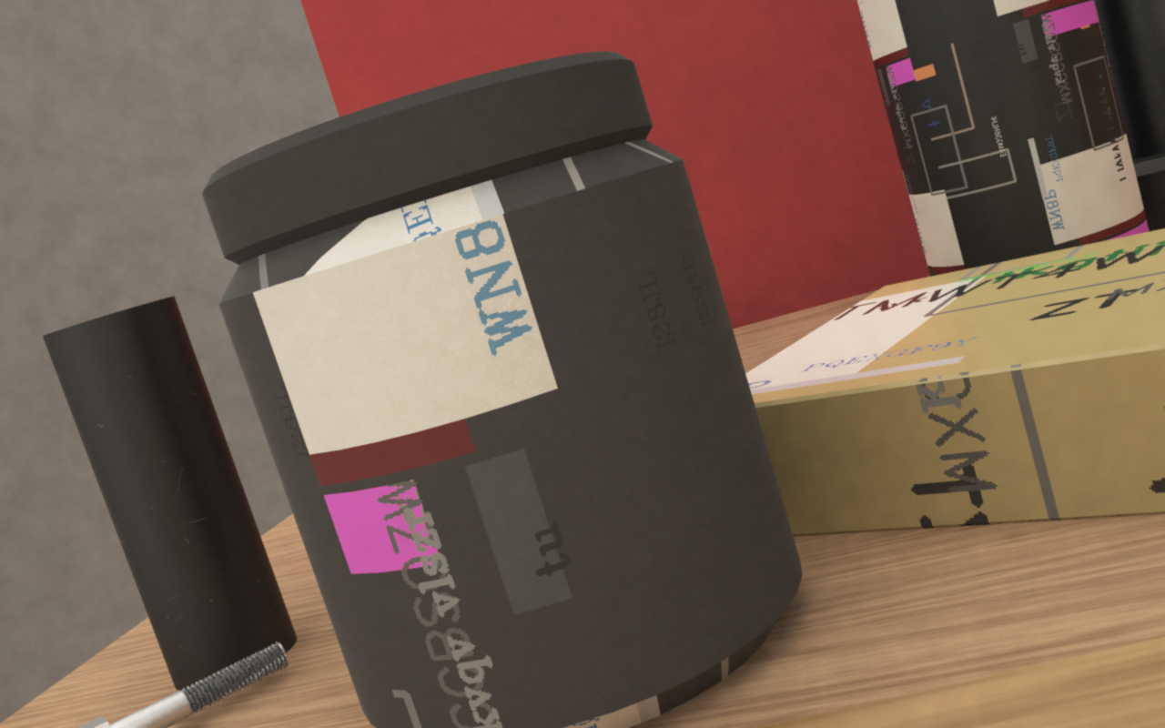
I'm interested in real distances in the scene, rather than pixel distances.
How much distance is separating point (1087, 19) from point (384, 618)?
0.901 ft

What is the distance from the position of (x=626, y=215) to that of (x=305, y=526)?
0.239 feet

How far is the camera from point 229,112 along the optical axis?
2441 millimetres

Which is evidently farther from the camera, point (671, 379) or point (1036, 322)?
point (1036, 322)

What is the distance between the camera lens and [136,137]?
2.352 meters

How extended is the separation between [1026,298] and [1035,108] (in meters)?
0.100

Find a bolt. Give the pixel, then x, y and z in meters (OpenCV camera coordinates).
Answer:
(202, 692), at (-0.079, 0.069, 0.241)

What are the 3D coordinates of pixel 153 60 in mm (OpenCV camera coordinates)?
(-882, -624, 2370)

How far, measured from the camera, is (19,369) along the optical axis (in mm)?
2240

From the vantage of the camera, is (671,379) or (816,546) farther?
(816,546)

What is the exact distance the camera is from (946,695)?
0.158 m

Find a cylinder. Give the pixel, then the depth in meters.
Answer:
(171,488), 0.254 meters

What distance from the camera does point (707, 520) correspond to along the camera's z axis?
0.177 meters

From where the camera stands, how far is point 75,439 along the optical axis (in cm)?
228.4

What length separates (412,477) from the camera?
16.8 centimetres

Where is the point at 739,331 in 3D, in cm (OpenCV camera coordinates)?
(7.3, -1.5, 53.6)

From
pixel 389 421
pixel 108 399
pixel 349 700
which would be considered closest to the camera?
pixel 389 421

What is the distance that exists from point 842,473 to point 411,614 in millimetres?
96

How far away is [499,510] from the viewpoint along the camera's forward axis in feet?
0.547
